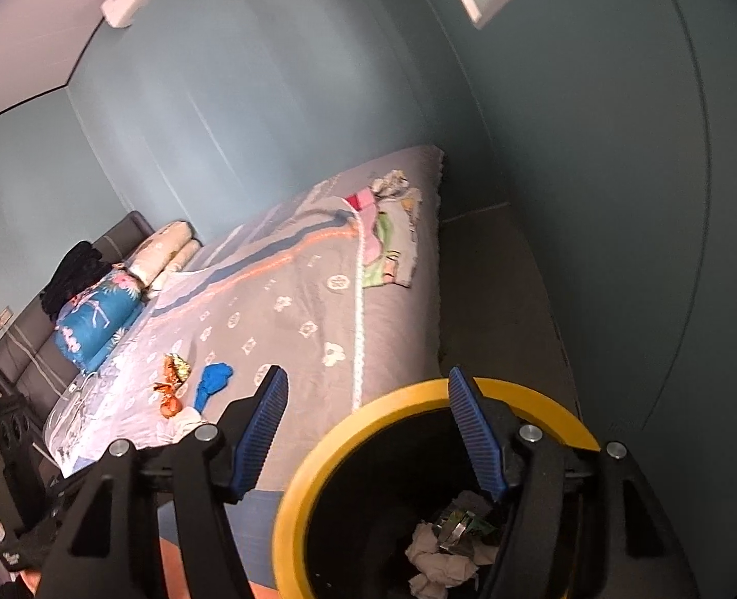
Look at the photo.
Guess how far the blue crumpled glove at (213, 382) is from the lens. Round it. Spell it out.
Fifty-seven centimetres.
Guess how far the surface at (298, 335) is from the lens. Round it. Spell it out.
Fifty-eight centimetres.
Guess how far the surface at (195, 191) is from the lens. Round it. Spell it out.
One hundred ninety-one centimetres.
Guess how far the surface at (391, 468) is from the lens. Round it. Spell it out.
Thirty centimetres.
